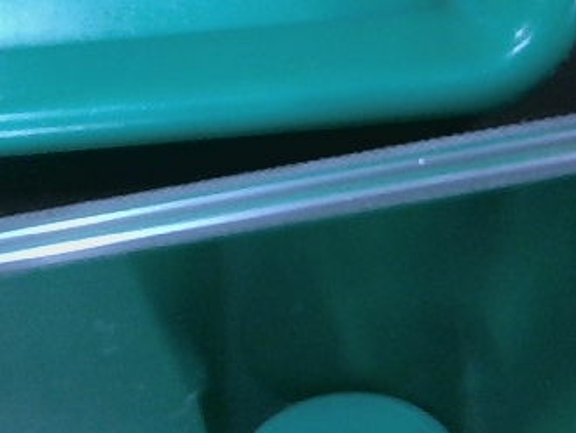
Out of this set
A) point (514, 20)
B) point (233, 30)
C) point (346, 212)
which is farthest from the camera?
point (233, 30)

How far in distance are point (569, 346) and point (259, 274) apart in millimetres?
57

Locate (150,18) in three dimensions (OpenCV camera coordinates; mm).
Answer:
(-33, -48, 194)

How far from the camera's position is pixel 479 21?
18.1 cm

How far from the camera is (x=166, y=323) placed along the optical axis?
0.15 meters

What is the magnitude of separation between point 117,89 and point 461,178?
0.08m

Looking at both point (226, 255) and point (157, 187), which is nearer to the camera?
point (226, 255)

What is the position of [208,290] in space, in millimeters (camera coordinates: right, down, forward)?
(-14, 13, 145)

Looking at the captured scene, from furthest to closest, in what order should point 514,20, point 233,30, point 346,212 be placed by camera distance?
1. point 233,30
2. point 514,20
3. point 346,212

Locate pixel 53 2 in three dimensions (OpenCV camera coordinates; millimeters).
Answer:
(-57, -52, 193)

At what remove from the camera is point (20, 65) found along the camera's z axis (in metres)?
0.19

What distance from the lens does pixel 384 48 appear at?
184 millimetres

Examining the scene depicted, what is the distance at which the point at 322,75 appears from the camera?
17.9cm

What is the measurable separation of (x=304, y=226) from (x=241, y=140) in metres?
0.07

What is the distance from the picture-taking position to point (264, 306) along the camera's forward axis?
0.477 feet

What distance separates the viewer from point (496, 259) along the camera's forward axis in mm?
142

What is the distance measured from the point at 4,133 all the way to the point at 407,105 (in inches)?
3.55

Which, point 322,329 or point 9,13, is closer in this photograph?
point 322,329

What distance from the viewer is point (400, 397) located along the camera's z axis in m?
0.15

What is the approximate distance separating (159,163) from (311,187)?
7.3cm

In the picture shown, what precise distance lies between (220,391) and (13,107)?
0.08 metres

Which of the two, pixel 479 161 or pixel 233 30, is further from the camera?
pixel 233 30

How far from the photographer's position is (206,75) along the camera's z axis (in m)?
0.18
